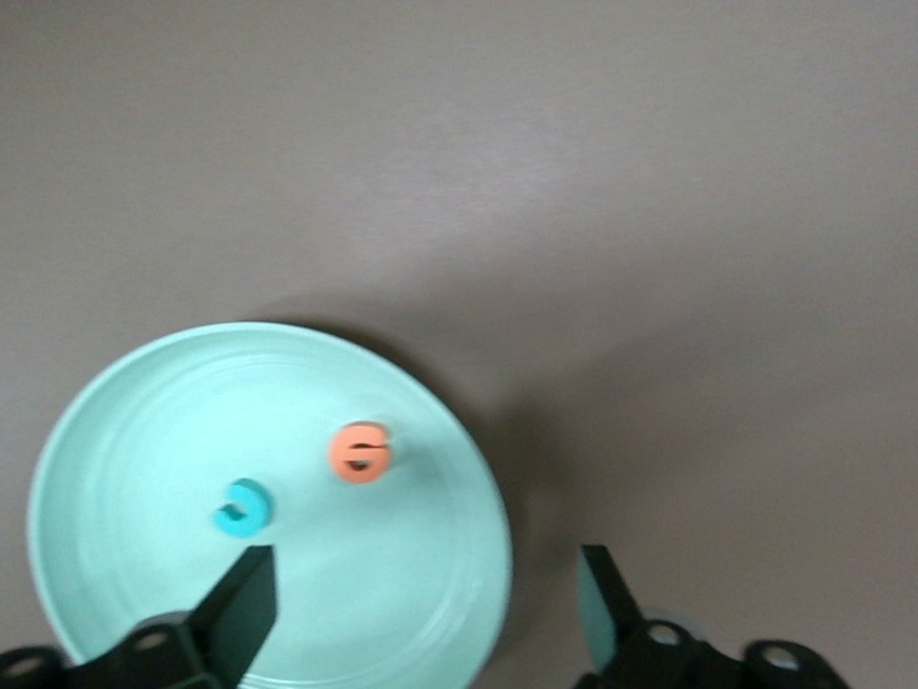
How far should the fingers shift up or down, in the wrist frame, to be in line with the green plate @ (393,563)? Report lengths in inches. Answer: Down: 1.5 inches
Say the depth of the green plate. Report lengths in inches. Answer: 9.6 inches
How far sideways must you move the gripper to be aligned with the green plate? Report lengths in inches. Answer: Left: 0.8 inches
